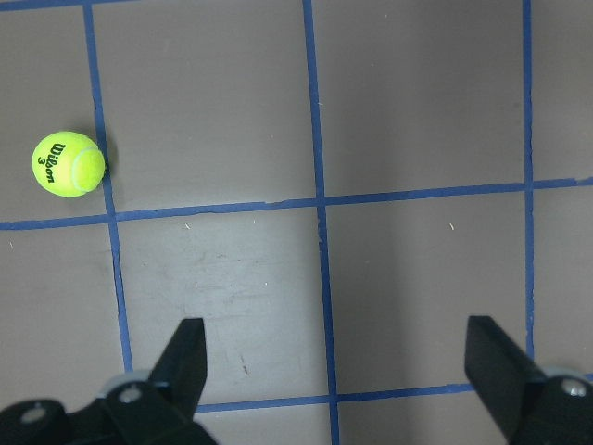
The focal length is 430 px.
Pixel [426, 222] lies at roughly 0.500m from the camera.
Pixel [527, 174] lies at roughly 0.497m from the camera.
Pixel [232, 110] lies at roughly 0.483m from the camera.
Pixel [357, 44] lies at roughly 0.478m from the camera.
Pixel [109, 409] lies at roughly 0.093m from the camera.
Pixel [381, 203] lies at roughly 0.497m from the camera.
